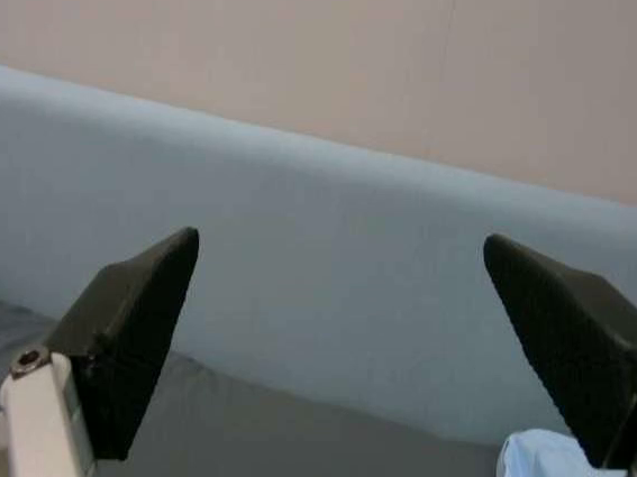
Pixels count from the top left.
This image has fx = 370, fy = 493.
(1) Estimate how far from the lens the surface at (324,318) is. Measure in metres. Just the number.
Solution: 0.702
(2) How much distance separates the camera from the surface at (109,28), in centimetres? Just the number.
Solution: 75.1
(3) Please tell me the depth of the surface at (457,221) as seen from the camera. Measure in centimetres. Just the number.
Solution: 64.1
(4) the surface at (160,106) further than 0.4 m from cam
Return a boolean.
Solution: True
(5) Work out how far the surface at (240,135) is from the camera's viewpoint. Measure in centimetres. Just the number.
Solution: 67.2
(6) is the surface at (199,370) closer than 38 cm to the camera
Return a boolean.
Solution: False
